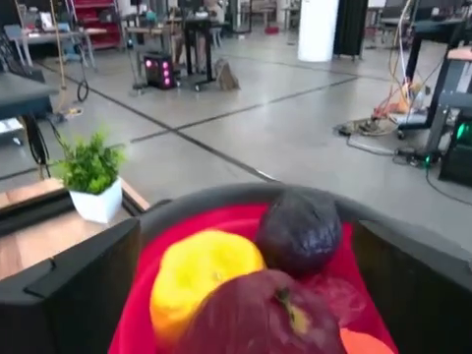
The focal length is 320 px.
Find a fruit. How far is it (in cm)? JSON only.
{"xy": [215, 256], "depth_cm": 19.5}
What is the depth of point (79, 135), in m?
3.078
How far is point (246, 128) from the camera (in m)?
3.086
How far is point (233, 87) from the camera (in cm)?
431.9
